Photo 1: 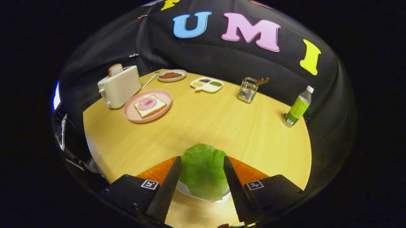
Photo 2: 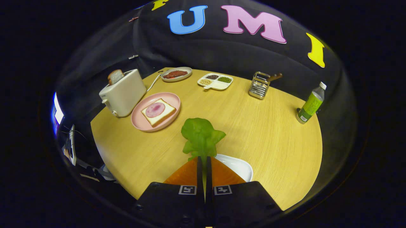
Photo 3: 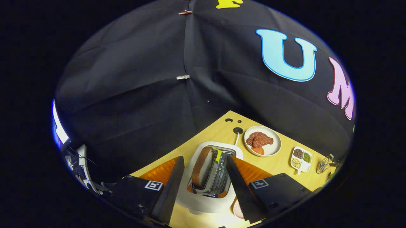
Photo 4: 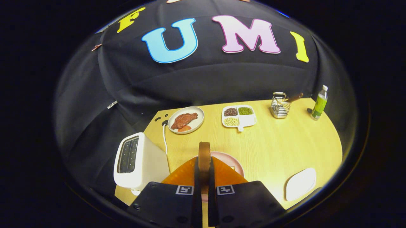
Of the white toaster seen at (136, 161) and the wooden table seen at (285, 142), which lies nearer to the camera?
the white toaster

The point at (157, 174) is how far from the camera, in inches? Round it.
about 9 inches

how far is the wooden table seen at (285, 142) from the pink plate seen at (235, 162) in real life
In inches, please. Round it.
about 8 inches

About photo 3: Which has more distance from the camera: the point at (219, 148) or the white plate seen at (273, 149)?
the white plate seen at (273, 149)

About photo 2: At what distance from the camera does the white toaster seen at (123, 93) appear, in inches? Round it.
about 12 inches

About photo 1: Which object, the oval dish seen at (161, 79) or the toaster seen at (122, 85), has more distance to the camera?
the oval dish

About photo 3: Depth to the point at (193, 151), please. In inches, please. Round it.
about 17 inches

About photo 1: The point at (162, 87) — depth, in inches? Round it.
about 21 inches

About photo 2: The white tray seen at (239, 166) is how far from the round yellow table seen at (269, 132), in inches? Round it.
about 6 inches

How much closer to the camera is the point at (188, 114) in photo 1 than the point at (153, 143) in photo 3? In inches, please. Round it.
14 inches

